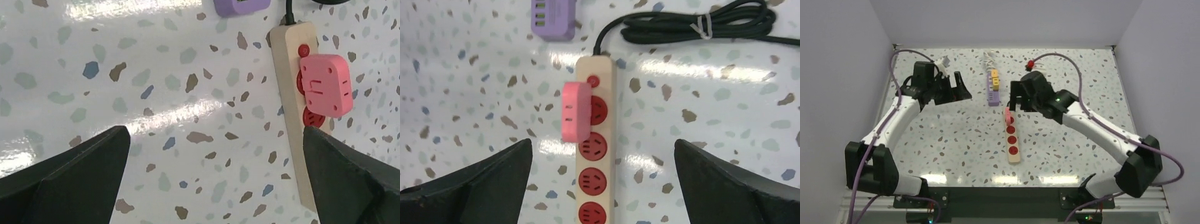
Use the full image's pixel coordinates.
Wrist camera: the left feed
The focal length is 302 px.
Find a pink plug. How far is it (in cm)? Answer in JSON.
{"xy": [326, 85], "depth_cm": 30.8}
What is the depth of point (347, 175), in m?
0.094
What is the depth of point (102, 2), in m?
0.258
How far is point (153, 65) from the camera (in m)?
0.288
